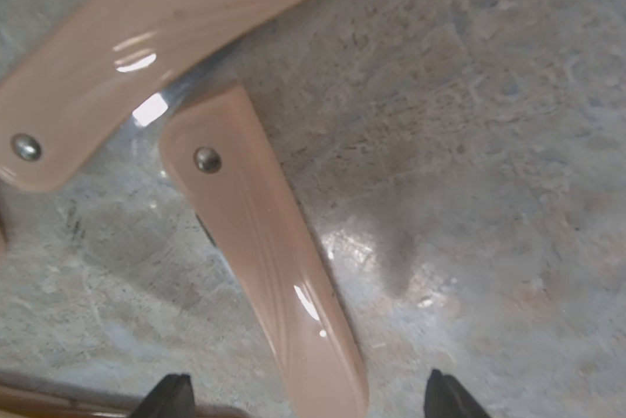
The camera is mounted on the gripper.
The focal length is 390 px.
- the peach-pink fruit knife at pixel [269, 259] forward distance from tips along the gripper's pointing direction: 1.3 cm
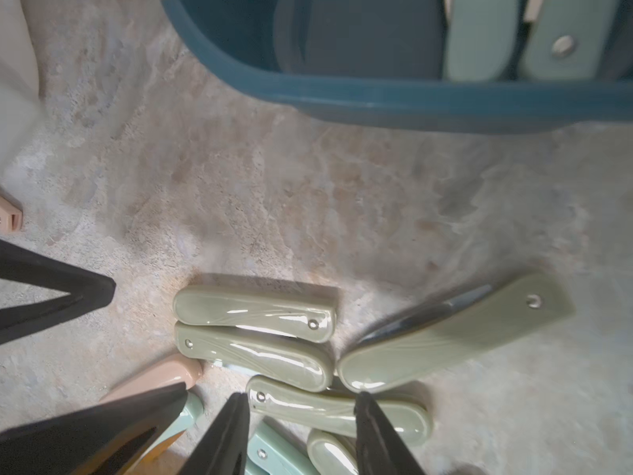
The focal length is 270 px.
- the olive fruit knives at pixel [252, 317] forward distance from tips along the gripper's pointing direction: 6.1 cm
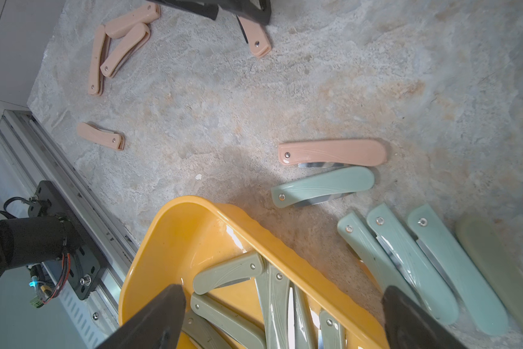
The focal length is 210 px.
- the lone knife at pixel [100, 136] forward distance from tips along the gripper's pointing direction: 24.2 cm
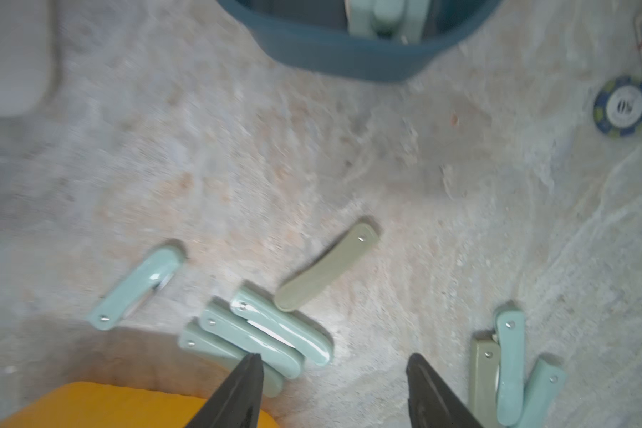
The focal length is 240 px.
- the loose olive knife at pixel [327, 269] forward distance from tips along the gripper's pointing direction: 10.8 cm
